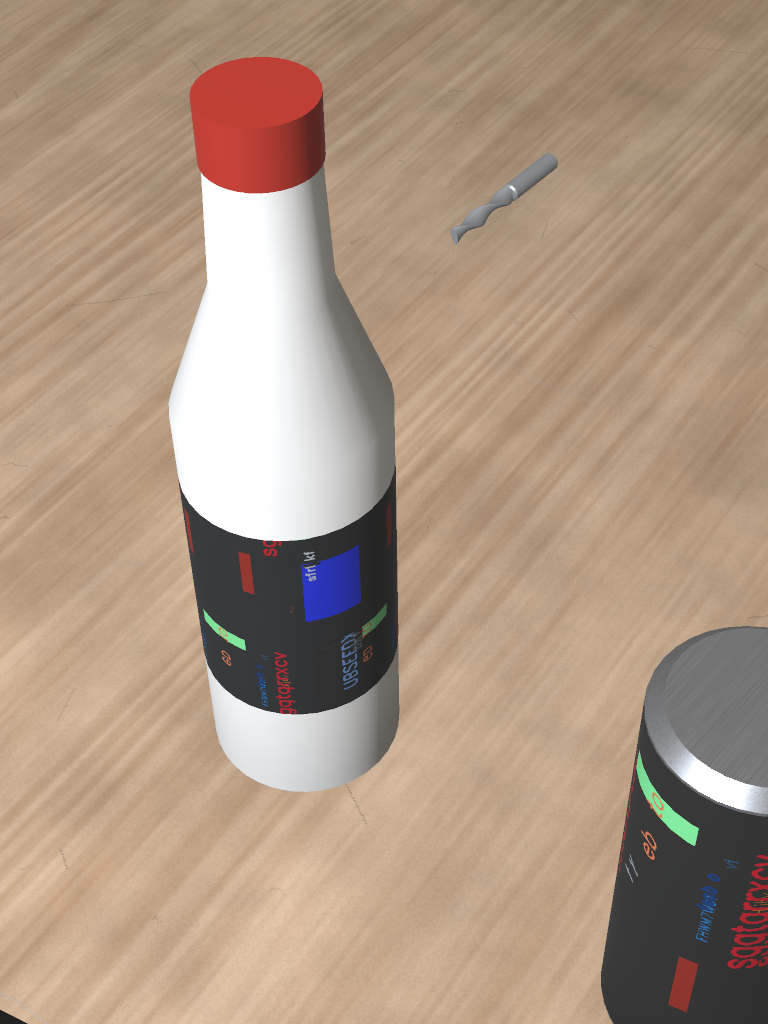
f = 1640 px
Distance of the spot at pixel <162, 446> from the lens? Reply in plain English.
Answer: Depth: 0.624 m.
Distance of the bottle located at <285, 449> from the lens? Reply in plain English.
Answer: Depth: 0.411 m.
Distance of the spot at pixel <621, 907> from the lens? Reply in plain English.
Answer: Depth: 0.419 m.
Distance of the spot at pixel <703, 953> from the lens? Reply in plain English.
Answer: Depth: 0.397 m.
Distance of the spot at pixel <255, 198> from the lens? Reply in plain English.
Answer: Depth: 0.372 m.
